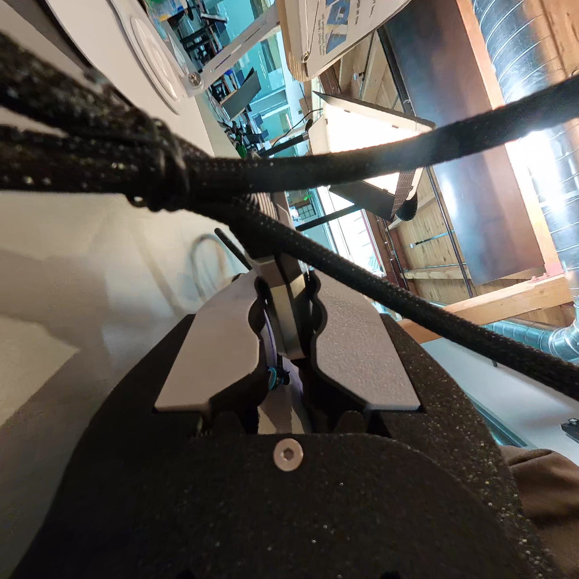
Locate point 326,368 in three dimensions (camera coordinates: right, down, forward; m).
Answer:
(0.011, 0.023, 0.072)

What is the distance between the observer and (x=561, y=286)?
1690 mm

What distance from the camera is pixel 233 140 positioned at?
259.3 cm

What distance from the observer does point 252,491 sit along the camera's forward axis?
1.76 inches

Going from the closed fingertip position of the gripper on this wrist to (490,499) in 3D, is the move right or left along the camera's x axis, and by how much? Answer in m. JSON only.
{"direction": "right", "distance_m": 0.039}

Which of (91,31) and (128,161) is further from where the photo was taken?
(91,31)

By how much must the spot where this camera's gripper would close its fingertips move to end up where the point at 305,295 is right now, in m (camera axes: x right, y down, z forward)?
(0.008, 0.013, -0.026)

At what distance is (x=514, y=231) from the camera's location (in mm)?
1915

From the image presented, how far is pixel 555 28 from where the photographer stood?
162.2 cm

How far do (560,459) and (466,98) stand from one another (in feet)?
8.798

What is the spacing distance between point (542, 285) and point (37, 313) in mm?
2474

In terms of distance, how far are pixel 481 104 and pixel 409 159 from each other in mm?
2817

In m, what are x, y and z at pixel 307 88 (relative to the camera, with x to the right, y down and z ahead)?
(0.365, -4.011, 4.855)

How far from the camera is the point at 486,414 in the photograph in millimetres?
2502

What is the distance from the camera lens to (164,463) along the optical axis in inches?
1.90

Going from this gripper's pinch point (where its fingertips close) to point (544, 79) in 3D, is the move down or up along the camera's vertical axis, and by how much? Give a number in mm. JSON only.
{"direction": "up", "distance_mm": 1128}

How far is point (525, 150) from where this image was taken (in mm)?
1459

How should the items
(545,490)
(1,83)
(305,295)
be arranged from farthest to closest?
(545,490) → (305,295) → (1,83)

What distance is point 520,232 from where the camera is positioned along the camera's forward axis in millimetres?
1907

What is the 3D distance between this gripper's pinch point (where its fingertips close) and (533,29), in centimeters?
223.1

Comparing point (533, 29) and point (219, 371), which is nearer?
point (219, 371)

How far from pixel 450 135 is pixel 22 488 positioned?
0.138 m

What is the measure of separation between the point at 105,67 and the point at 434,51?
9.754 ft

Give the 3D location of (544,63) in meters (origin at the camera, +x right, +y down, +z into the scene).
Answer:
(1.373, -1.217, 1.306)

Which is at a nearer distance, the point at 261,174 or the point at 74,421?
the point at 261,174

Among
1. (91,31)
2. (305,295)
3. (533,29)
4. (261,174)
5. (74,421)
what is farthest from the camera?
(533,29)

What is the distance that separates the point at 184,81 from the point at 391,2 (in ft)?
0.961
